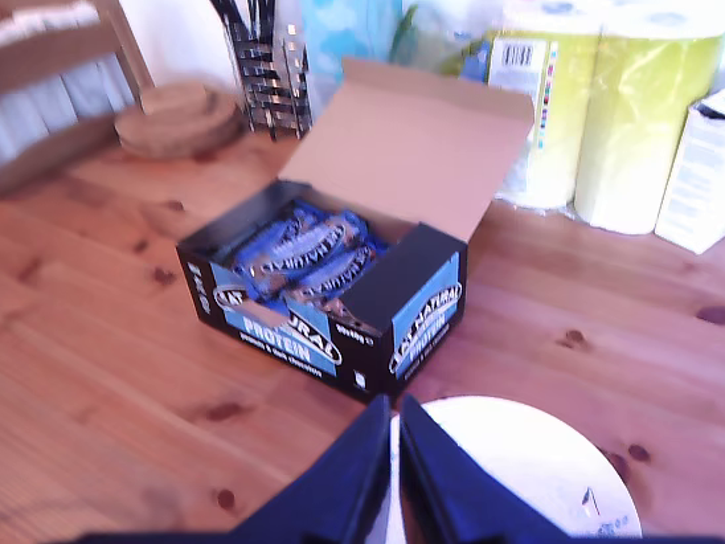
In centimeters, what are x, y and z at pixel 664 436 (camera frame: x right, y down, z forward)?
(23.4, 12.7, 45.4)

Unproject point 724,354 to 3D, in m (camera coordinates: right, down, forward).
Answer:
(0.317, 0.072, 0.514)

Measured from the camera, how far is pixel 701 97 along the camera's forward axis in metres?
0.571

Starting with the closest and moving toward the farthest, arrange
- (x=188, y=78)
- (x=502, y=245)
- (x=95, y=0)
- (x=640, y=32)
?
(x=640, y=32)
(x=502, y=245)
(x=95, y=0)
(x=188, y=78)

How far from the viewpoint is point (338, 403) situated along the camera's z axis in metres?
0.507

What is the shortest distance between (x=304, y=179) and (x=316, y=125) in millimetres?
76

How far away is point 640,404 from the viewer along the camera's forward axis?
47.9 cm

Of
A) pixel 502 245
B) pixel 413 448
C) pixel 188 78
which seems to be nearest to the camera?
pixel 413 448

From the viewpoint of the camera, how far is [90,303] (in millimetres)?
647

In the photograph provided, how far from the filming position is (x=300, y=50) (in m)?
0.882

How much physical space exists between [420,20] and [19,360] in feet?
2.005

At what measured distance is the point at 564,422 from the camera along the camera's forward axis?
1.546 ft

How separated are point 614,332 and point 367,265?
9.33 inches

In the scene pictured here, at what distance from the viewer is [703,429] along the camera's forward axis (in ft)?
1.494

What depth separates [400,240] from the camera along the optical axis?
1.897 ft

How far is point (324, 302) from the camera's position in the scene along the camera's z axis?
471 mm

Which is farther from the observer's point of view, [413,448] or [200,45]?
[200,45]

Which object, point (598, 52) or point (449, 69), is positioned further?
point (449, 69)

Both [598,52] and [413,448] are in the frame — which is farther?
[598,52]

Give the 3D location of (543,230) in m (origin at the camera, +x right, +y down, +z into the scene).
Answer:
(0.207, -0.047, 0.682)

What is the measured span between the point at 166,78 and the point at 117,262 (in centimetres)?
55.9

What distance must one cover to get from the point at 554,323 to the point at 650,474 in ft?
0.549

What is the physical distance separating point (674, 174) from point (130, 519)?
1.921 ft
